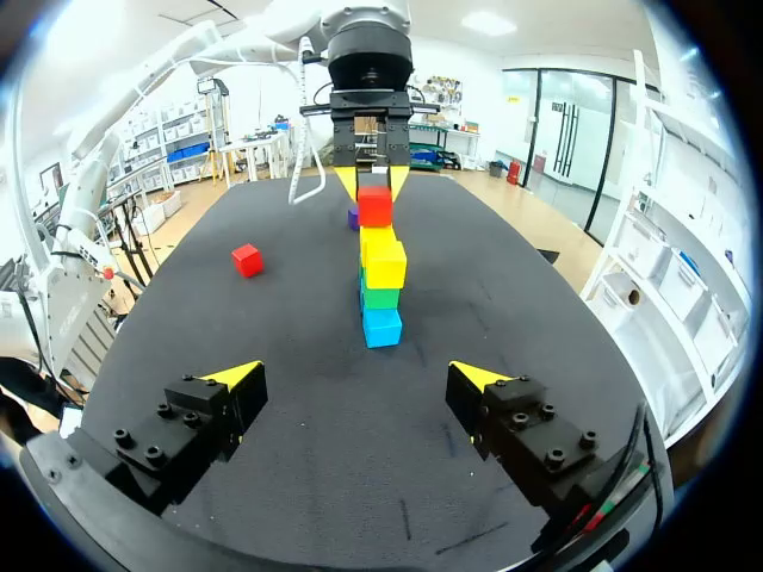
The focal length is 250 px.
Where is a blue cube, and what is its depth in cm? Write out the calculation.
Position in the image: (383, 324)
Endpoints: (364, 328), (401, 328)
Size in pixels = 401 − 364 = 37 px
Physical size ≈ 3.3 cm
Depth = focal length × physical size ÷ size in pixels = 250 × 3.3 ÷ 37 = 22.3 cm
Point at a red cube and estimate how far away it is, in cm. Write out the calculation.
Position in the image: (374, 199)
Endpoints: (358, 207), (392, 206)
Size in pixels = √((392 − 358)² + (207 − 206)²) = 34 px
Physical size ≈ 3.0 cm
Depth = focal length × physical size ÷ size in pixels = 250 × 3.0 ÷ 34 = 22.1 cm
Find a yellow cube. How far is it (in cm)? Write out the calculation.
Position in the image: (385, 265)
Endpoints: (385, 243), (385, 288)
Size in pixels = 288 − 243 = 45 px
Physical size ≈ 3.7 cm
Depth = focal length × physical size ÷ size in pixels = 250 × 3.7 ÷ 45 = 20.6 cm
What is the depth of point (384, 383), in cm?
20.3
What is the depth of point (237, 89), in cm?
297.0
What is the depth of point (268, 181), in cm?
65.8
